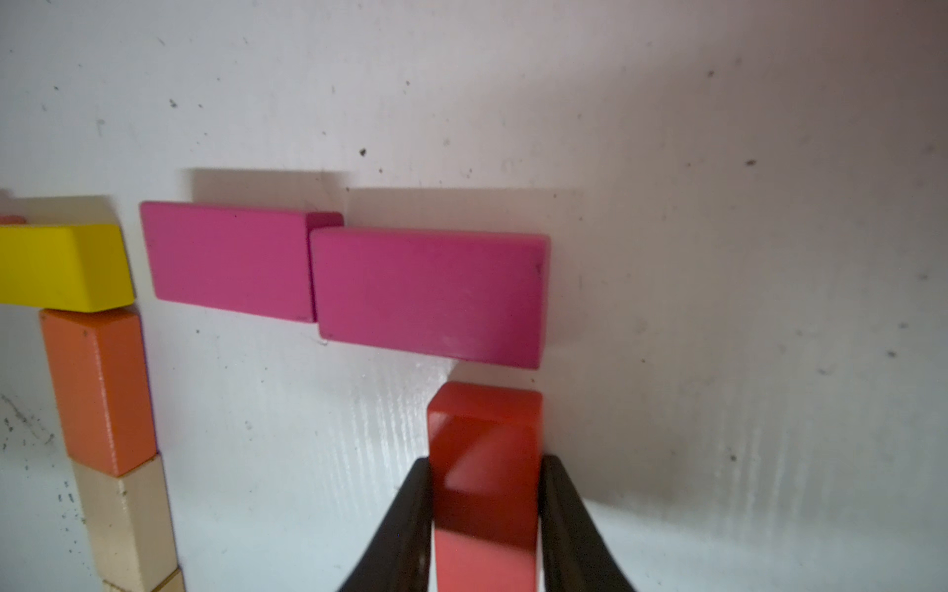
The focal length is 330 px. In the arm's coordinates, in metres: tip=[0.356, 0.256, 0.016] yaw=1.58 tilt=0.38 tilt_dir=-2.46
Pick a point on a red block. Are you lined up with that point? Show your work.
Red block: at (485, 436)
Going straight down, the gripper lands at: (481, 481)
Offset right in the picture ≈ 0.002 m
Offset up in the picture ≈ 0.018 m
Picture right, in the arm's axes = (cos(yaw), sin(yaw)) = (cos(1.58), sin(1.58)) = (-0.009, 1.000)
Picture up, in the arm's axes = (-sin(yaw), cos(yaw)) = (-1.000, -0.009)
Move = offset right × picture right + offset up × picture up = 0.002 × (-0.009, 1.000) + 0.018 × (-1.000, -0.009) = (-0.018, 0.002) m
Goal = tip + move = (0.356, 0.256) + (-0.018, 0.002) = (0.338, 0.258) m
Distance to move = √((-0.018)² + 0.002²) = 0.018 m
Lined up (within 0.02 m)? 0.018 < 0.02, so yes
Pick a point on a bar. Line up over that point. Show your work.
Bar: at (428, 293)
Going straight down, the gripper lands at: (481, 481)
Offset right in the picture ≈ -0.013 m
Offset up in the picture ≈ 0.052 m
Picture right, in the arm's axes = (cos(yaw), sin(yaw)) = (cos(1.58), sin(1.58)) = (-0.009, 1.000)
Picture up, in the arm's axes = (-sin(yaw), cos(yaw)) = (-1.000, -0.009)
Move = offset right × picture right + offset up × picture up = -0.013 × (-0.009, 1.000) + 0.052 × (-1.000, -0.009) = (-0.052, -0.013) m
Goal = tip + move = (0.356, 0.256) + (-0.052, -0.013) = (0.304, 0.243) m
Distance to move = √((-0.052)² + (-0.013)²) = 0.054 m
Lined up to begin with (within 0.02 m)? 0.054 ≥ 0.02, so no
